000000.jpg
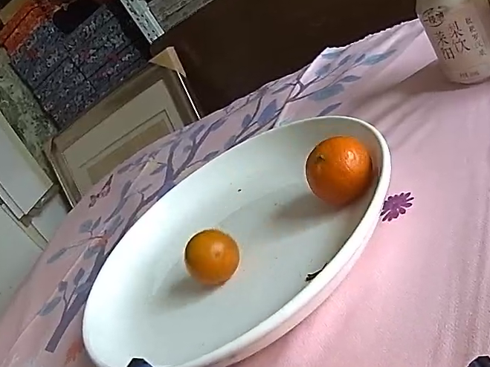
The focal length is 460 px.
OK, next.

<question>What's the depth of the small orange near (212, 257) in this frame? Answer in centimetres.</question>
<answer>29.8 centimeters</answer>
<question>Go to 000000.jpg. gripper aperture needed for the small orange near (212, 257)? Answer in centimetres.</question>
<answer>3.8 centimeters</answer>
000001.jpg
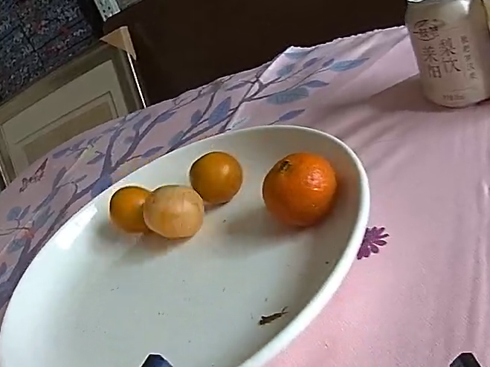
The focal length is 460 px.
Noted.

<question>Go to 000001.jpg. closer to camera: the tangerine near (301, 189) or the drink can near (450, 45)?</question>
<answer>the tangerine</answer>
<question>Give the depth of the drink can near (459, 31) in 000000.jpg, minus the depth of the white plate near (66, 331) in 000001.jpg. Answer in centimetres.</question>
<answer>5.6 centimeters</answer>
